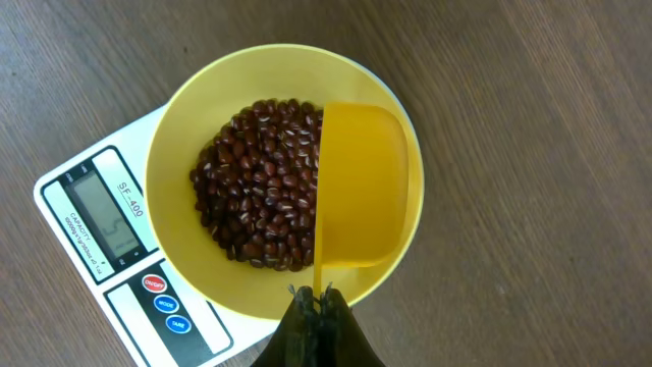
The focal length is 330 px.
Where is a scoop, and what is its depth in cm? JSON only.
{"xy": [363, 152], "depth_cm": 10.4}
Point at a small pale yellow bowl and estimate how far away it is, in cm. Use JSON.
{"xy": [283, 71], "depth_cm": 15.7}
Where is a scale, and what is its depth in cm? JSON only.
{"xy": [179, 331], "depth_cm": 20.0}
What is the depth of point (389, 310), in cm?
23.2
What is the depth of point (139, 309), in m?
0.200
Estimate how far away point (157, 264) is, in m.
0.198
